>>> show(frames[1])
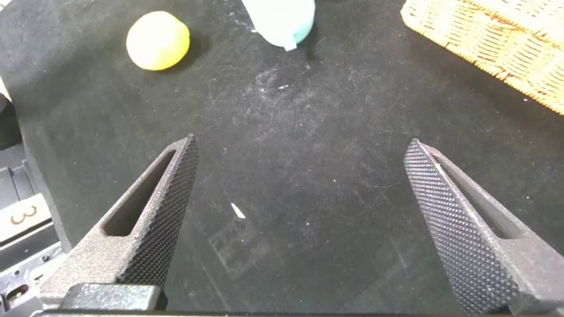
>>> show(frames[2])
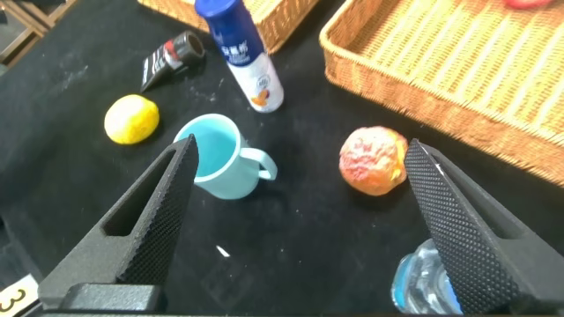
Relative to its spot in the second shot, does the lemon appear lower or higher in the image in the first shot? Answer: Higher
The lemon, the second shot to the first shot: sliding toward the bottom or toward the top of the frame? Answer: Toward the top
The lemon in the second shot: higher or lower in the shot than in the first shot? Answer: Lower
